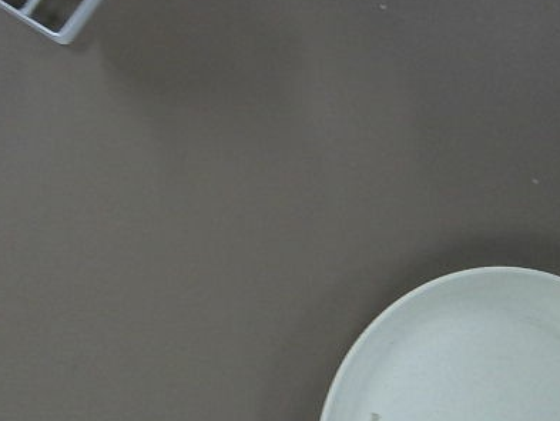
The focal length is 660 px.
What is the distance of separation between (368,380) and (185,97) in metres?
0.193

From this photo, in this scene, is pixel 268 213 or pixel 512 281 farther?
pixel 268 213

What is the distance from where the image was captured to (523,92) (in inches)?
15.61

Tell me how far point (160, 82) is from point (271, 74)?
0.219 feet

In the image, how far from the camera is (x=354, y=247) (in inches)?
15.21

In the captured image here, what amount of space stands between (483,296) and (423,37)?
0.157 meters

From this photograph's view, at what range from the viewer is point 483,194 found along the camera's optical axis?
15.35 inches

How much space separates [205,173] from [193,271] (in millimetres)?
58

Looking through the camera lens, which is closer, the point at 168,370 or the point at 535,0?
the point at 168,370

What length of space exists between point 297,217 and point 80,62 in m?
0.160

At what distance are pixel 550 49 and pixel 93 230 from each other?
0.965 feet

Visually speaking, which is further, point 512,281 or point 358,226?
point 358,226

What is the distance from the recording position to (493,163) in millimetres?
392

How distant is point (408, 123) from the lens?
1.293ft

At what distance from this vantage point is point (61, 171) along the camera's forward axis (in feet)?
1.278

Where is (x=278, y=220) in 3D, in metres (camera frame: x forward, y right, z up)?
(0.388, -0.001, -0.006)

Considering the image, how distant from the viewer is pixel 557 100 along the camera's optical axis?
0.396m

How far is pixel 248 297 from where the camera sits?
0.383 meters

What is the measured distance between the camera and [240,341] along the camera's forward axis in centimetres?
38.0

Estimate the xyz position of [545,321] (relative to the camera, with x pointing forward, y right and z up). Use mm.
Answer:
(374, 149, -62)

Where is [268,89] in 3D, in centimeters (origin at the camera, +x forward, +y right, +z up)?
(39.6, -0.7, 7.3)
